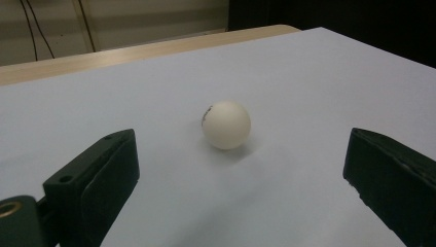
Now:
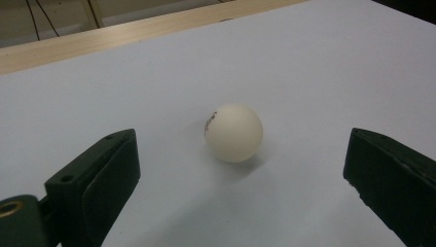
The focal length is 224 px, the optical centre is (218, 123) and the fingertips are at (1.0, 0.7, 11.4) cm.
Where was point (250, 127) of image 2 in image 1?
[240, 117]
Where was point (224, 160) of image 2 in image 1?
[218, 147]
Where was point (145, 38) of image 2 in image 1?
[145, 59]
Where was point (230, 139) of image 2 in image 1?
[224, 126]
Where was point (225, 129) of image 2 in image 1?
[219, 119]
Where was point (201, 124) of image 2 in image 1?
[197, 122]
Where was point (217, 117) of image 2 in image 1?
[213, 110]
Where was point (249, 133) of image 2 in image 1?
[240, 122]
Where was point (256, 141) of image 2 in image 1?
[246, 130]
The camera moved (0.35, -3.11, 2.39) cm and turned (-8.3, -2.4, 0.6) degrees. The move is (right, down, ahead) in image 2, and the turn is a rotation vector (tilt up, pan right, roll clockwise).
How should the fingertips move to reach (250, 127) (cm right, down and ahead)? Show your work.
Same point in image 1: (240, 117)
Lens distortion: small
Without the rotation = (240, 117) rotated by (8.3, 2.4, -0.6) degrees = (250, 84)
Disparity in y = 84 - 127 = -43 px
Pixels from centre = 84 - 123 = -39 px
Depth = (focal length * move down - pixels from centre * move ahead) / disparity = (224 * (-3.11) - (-39) * 2.39) / (-43) = (-696.64 - (-93.21)) / (-43) = -603.43 / (-43) = 14.0 cm
Right of the camera = (x - centre x) * depth / focal length = (250 - 218) * 14.0 / 224 = 2.0 cm
Down from the camera = (y - centre y) * depth / focal length = (127 - 123) * 14.0 / 224 = 0.2 cm
From the fingertips = (right, down, depth) - fingertips = (2.0, 0.2, 14.0) - (1.0, 0.7, 11.4) = (1.0, -0.5, 2.6) cm
Is that point where the fingertips would close? no
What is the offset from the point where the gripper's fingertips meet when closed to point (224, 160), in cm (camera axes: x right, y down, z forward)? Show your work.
Same point in image 1: (218, 147)
Lens distortion: small
Without the rotation = (218, 147) rotated by (8.3, 2.4, -0.6) degrees = (227, 114)
Disparity in y = 114 - 160 = -46 px
Pixels from centre = 114 - 123 = -9 px
Depth = (focal length * move down - pixels from centre * move ahead) / disparity = (224 * (-3.11) - (-9) * 2.39) / (-46) = (-696.64 - (-21.51)) / (-46) = -675.13 / (-46) = 14.7 cm
Right of the camera = (x - centre x) * depth / focal length = (224 - 218) * 14.7 / 224 = 0.4 cm
Down from the camera = (y - centre y) * depth / focal length = (160 - 123) * 14.7 / 224 = 2.4 cm
From the fingertips = (right, down, depth) - fingertips = (0.4, 2.4, 14.7) - (1.0, 0.7, 11.4) = (-0.6, 1.7, 3.3) cm
Is that point where the fingertips would close? no
